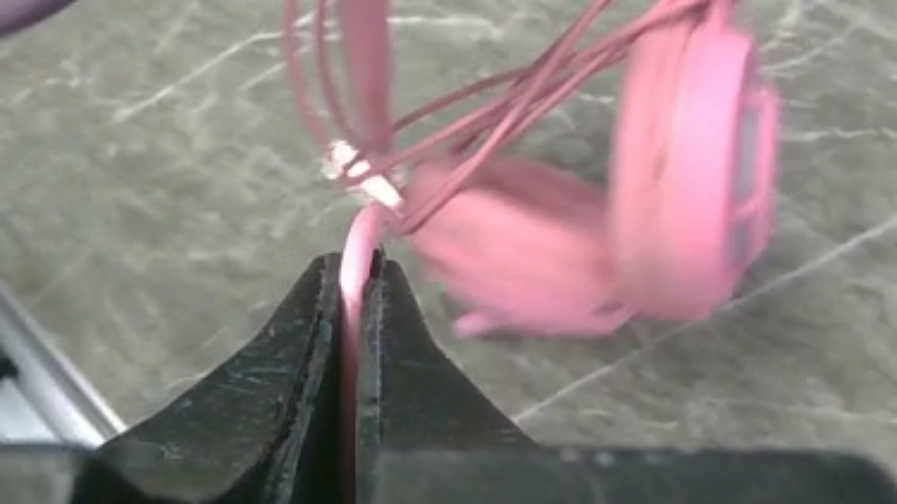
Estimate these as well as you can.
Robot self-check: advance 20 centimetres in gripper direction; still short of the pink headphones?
No

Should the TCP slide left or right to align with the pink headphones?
Right

